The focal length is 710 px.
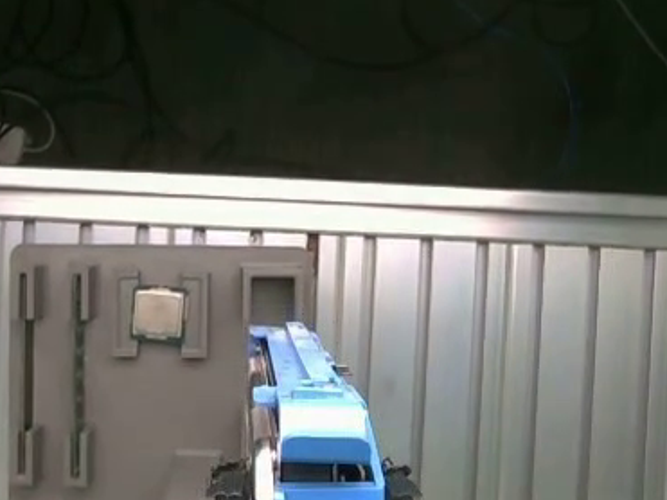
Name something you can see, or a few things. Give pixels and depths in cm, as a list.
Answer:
- blue-framed disk (319,490): 13.3 cm

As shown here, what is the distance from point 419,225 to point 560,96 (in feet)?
3.206

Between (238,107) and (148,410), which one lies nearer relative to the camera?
(148,410)

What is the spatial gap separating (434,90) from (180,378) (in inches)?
38.88

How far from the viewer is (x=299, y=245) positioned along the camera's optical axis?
496 mm

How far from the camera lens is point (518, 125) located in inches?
53.82

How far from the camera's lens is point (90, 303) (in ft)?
1.490

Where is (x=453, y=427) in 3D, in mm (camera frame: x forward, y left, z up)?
(512, -83, -124)

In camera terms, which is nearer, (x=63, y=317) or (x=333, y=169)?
(x=63, y=317)

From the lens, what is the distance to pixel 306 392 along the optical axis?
0.155 metres

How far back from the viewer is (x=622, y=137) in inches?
54.87

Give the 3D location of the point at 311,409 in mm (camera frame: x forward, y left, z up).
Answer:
(144, 5, -32)

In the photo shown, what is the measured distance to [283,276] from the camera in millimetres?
467

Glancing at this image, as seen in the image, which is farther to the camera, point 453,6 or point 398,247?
point 453,6

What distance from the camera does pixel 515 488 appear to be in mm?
518

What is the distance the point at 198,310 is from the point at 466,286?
0.187 m

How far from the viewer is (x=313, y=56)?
131.1 centimetres

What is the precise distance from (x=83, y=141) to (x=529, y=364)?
3.286 ft
